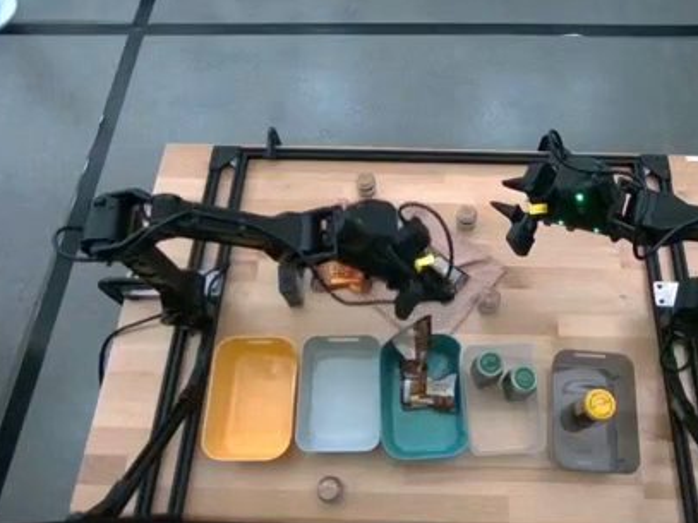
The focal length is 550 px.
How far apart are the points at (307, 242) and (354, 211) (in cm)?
8.7
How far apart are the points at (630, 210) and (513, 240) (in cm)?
17.3
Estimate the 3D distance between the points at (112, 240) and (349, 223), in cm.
29.5
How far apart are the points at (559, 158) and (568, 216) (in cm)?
10.9
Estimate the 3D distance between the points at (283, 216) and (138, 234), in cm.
18.4
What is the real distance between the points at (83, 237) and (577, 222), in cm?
66.7
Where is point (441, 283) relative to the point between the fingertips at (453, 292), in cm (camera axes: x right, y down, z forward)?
-1.9, -1.3, 1.0
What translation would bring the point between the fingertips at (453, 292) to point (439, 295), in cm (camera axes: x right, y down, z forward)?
-2.3, 0.3, -3.1
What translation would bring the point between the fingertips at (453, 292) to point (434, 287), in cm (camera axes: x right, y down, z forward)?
-3.1, -1.2, -4.7
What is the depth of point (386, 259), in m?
0.815
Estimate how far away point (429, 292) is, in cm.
84.3
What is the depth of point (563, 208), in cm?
82.1
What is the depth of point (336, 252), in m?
0.758
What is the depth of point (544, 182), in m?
0.812
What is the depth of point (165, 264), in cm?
83.5
